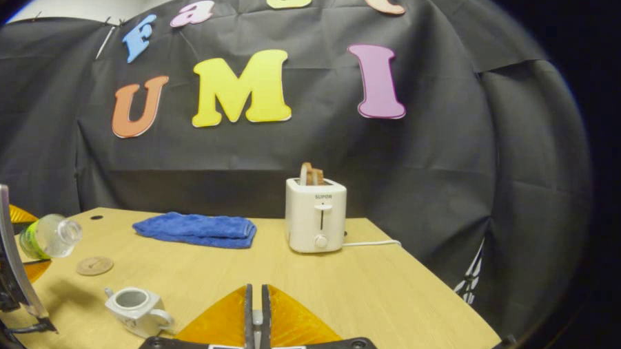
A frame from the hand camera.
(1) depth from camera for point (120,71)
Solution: 668 millimetres
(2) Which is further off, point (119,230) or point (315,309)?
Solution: Point (119,230)
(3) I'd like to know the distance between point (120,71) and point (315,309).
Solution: 1327 millimetres
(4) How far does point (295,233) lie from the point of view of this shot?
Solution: 473 millimetres
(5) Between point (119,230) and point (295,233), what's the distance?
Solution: 547 millimetres
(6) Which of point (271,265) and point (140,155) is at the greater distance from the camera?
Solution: Point (140,155)
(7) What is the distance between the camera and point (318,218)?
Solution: 459 millimetres
